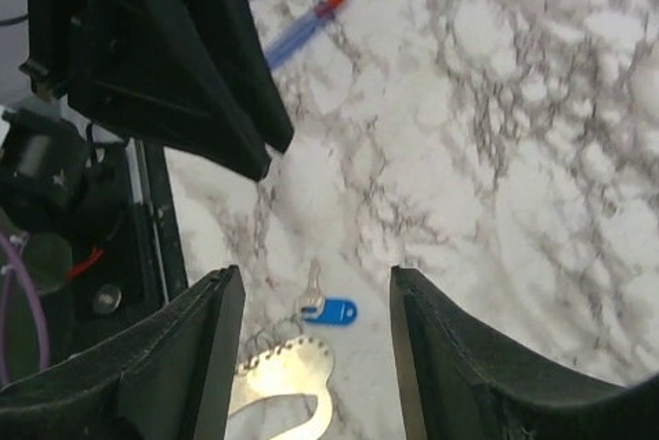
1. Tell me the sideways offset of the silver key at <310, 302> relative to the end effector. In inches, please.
left 0.5 inches
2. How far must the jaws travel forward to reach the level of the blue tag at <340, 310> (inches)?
approximately 5.6 inches
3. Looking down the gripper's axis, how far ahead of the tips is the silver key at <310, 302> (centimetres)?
approximately 15.5 centimetres
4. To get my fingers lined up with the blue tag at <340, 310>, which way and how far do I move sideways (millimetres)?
right 12 millimetres
